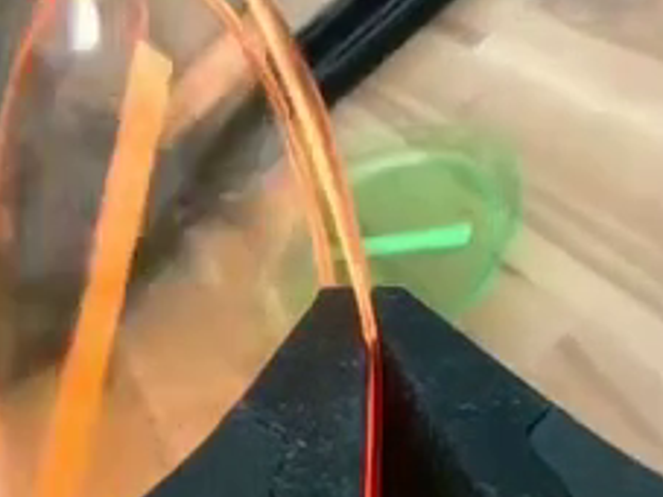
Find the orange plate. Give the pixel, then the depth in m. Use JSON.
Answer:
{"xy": [89, 185], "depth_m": 0.162}

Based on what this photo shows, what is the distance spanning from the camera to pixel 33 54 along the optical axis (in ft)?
0.565

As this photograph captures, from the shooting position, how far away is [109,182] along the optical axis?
15.8cm

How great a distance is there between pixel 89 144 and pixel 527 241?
1.060 feet

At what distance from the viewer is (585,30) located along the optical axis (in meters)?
0.529

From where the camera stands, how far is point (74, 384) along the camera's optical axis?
0.534ft

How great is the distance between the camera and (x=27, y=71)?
0.174 meters

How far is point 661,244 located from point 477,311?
0.282ft

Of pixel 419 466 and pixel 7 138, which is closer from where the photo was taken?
pixel 419 466

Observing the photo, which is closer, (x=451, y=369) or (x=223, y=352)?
(x=451, y=369)

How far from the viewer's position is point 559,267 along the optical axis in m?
0.435

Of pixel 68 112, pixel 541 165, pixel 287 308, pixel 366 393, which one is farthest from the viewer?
pixel 541 165

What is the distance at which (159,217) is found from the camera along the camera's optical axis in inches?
5.90

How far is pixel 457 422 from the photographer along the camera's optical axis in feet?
0.245

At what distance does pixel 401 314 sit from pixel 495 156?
0.416 m

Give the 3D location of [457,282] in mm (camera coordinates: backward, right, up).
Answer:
(-461, 59, -15)

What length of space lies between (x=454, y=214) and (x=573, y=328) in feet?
0.338

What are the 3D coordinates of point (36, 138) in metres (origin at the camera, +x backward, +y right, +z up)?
(-0.172, -0.055, 0.020)
